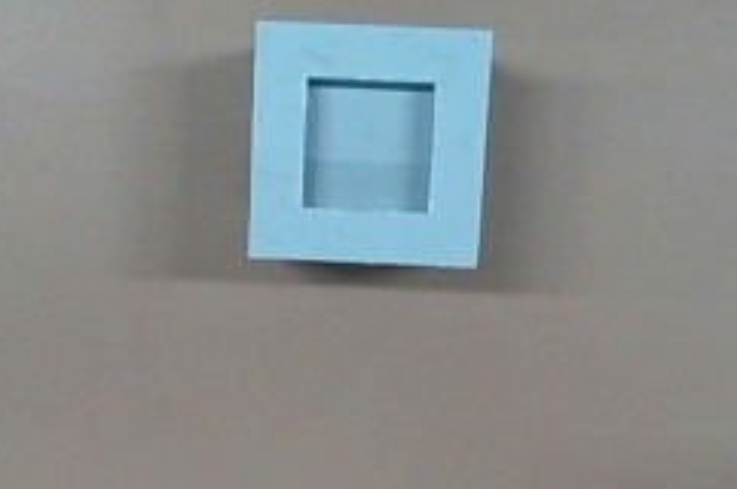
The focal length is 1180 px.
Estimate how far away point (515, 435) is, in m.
0.553
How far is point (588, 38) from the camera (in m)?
0.518
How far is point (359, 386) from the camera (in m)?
0.551
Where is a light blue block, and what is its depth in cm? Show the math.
Location: (374, 148)
Opposite edges: (364, 265), (374, 26)
Apparent size = √((374 − 364)² + (265 − 26)²) = 239 px
Physical size ≈ 9.0 cm
Depth = focal length × physical size ÷ apparent size = 1180 × 9.0 ÷ 239 = 44.4 cm
